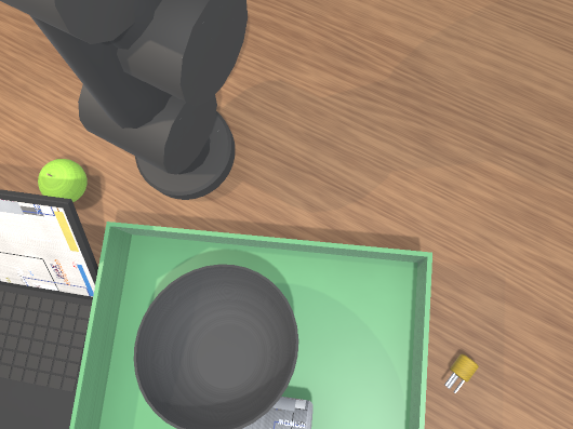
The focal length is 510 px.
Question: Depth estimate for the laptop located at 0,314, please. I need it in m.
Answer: about 0.692 m

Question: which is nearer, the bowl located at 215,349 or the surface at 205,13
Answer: the surface at 205,13

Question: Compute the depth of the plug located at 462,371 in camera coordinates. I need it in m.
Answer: about 0.613 m

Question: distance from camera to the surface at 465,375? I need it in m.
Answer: about 0.612 m

